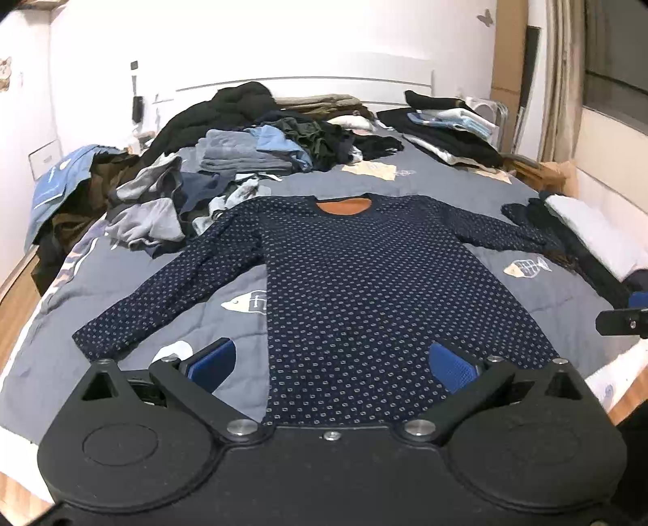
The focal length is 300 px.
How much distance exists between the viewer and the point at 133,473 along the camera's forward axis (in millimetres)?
38

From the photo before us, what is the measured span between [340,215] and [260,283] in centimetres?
27.8

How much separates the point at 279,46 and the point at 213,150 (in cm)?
116.4

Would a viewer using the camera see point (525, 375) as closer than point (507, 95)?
Yes

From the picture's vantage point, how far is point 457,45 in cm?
161.6

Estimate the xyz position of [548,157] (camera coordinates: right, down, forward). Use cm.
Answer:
(136.1, -69.5, 146.8)

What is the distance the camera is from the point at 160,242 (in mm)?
562

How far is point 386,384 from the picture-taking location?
350 millimetres

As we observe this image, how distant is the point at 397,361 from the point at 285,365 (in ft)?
0.466

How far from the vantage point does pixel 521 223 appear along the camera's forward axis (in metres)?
0.710

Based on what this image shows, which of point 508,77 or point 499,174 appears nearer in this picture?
point 499,174

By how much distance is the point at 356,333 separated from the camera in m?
0.410

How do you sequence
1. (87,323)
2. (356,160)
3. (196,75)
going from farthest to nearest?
1. (196,75)
2. (356,160)
3. (87,323)

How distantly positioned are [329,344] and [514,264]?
0.452 meters

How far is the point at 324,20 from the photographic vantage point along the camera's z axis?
1.432 metres

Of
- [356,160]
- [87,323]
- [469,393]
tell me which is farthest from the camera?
[356,160]

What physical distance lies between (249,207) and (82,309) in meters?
0.418

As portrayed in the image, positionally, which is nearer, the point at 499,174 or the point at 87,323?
the point at 87,323

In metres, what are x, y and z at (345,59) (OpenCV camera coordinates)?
(0.080, -1.314, 1.592)

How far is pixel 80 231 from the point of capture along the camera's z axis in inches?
31.86

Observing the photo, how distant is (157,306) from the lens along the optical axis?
43.3cm

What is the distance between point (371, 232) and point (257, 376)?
1.252 ft

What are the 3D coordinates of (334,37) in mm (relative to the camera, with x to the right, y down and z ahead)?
(11, -1449, 1508)
